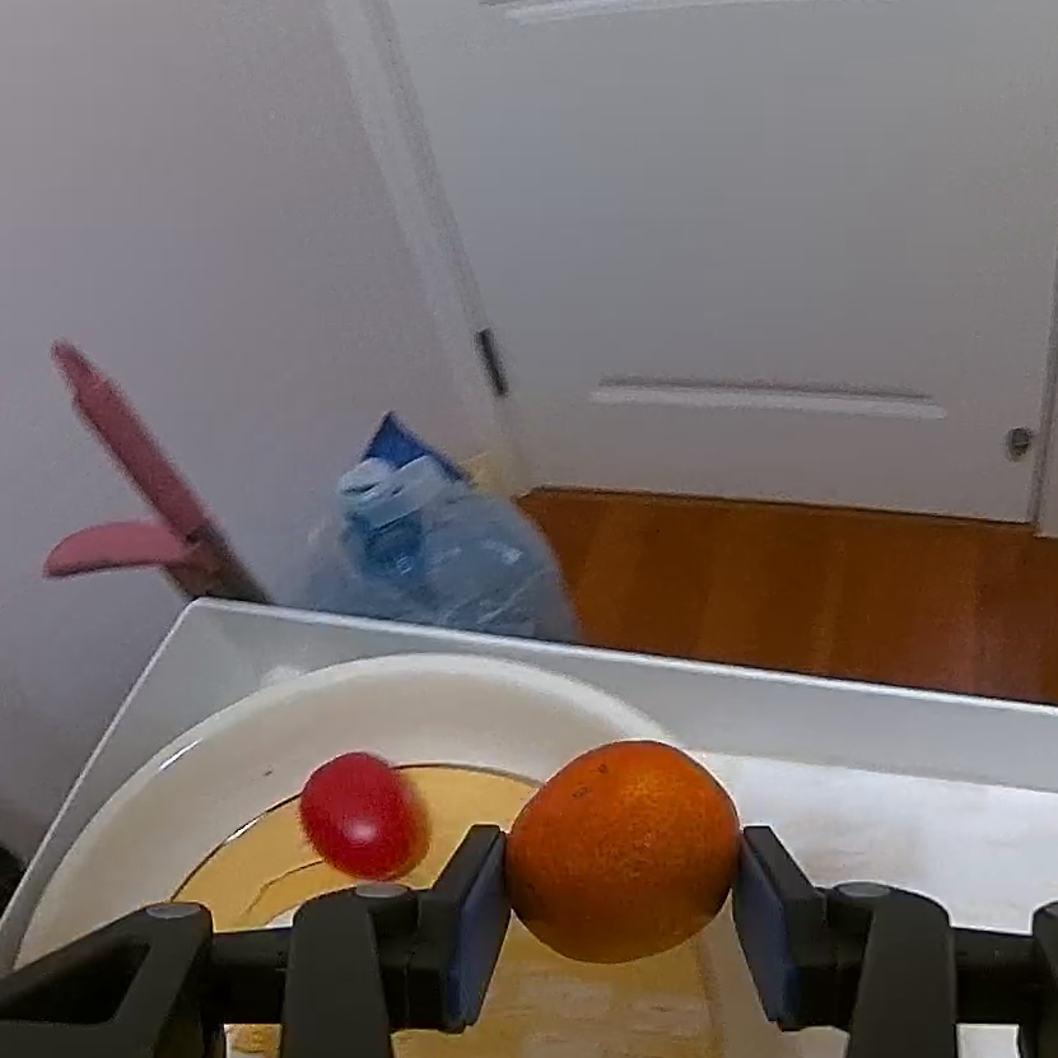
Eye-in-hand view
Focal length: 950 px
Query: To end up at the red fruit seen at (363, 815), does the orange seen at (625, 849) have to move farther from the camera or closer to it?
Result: farther
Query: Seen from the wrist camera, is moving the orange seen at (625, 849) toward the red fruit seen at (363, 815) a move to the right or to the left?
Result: left
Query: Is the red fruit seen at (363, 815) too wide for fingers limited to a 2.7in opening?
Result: no
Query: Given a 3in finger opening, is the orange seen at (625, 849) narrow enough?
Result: yes
